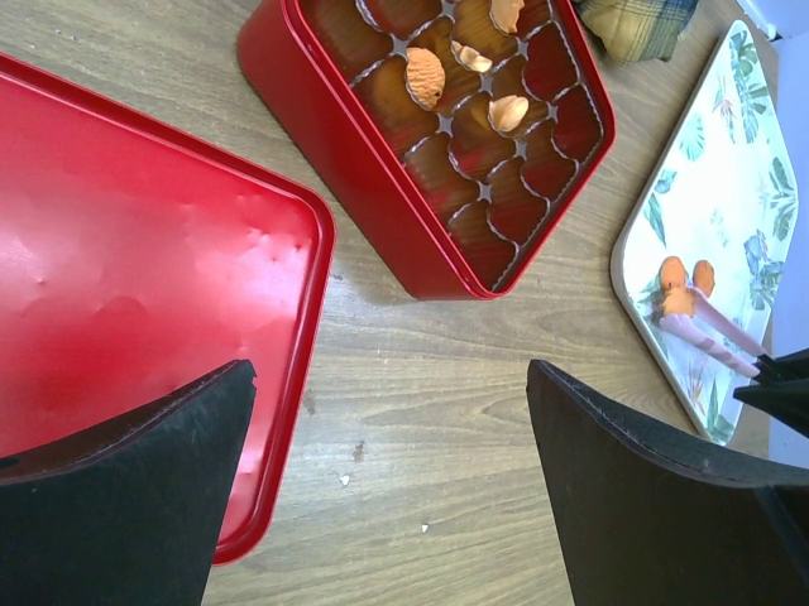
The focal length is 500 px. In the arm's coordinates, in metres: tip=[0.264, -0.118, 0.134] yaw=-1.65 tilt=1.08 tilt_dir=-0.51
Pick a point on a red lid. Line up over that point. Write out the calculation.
Red lid: at (161, 259)
Where the gripper would land: (248, 358)
Offset right in the picture: about -0.041 m
Offset up in the picture: about 0.046 m
Picture right, in the arm's axes = (cos(yaw), sin(yaw)) = (cos(-1.65), sin(-1.65)) = (-0.079, -0.997)
Picture up, in the arm's axes = (-sin(yaw), cos(yaw)) = (0.997, -0.079)
Move = offset right * picture right + offset up * picture up = -0.041 * (-0.079, -0.997) + 0.046 * (0.997, -0.079) = (0.049, 0.037) m
New position = tip + move = (0.264, -0.118) + (0.049, 0.037) = (0.313, -0.081) m
Length of the move = sqrt(0.049^2 + 0.037^2) = 0.061 m
Lined up before the move (within 0.02 m)? 0.061 >= 0.02, so no
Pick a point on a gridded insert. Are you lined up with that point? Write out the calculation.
Gridded insert: at (482, 186)
Where the gripper would land: (248, 358)
Offset right in the picture: about 0.108 m
Offset up in the picture: about 0.093 m
Picture right, in the arm's axes = (cos(yaw), sin(yaw)) = (cos(-1.65), sin(-1.65)) = (-0.079, -0.997)
Picture up, in the arm's axes = (-sin(yaw), cos(yaw)) = (0.997, -0.079)
Move = offset right * picture right + offset up * picture up = 0.108 * (-0.079, -0.997) + 0.093 * (0.997, -0.079) = (0.084, -0.115) m
New position = tip + move = (0.264, -0.118) + (0.084, -0.115) = (0.348, -0.233) m
Length of the move = sqrt(0.084^2 + (-0.115)^2) = 0.142 m
Lined up (within 0.02 m)? 0.142 >= 0.02, so no
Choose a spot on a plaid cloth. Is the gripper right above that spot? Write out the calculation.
Plaid cloth: at (638, 30)
Where the gripper would land: (248, 358)
Offset right in the picture: about 0.299 m
Offset up in the picture: about 0.260 m
Picture right, in the arm's axes = (cos(yaw), sin(yaw)) = (cos(-1.65), sin(-1.65)) = (-0.079, -0.997)
Picture up, in the arm's axes = (-sin(yaw), cos(yaw)) = (0.997, -0.079)
Move = offset right * picture right + offset up * picture up = 0.299 * (-0.079, -0.997) + 0.260 * (0.997, -0.079) = (0.236, -0.319) m
New position = tip + move = (0.264, -0.118) + (0.236, -0.319) = (0.500, -0.437) m
Length of the move = sqrt(0.236^2 + (-0.319)^2) = 0.397 m
Lined up (within 0.02 m)? 0.397 >= 0.02, so no
